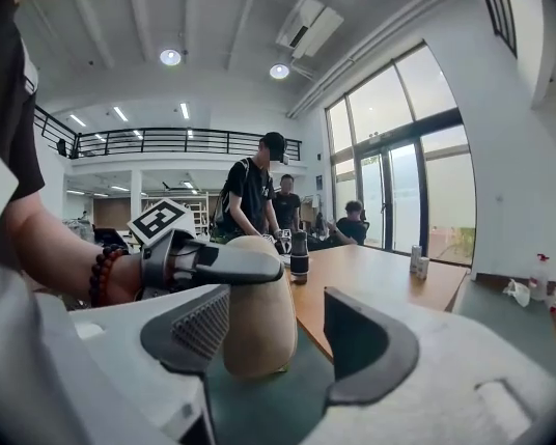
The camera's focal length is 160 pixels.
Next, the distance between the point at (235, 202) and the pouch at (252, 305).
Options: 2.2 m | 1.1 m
1.1 m
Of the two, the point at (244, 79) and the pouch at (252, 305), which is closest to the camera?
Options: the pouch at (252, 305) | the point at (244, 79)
the pouch at (252, 305)
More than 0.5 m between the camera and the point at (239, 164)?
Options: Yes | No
Yes
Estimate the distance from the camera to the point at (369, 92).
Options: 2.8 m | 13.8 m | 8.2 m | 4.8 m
2.8 m
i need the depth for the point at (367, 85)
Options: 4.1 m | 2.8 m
2.8 m
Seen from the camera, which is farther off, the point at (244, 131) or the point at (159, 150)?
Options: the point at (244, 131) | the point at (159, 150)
the point at (244, 131)
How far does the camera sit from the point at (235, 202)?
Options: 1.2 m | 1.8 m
1.2 m
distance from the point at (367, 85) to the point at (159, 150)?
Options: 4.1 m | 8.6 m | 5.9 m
5.9 m
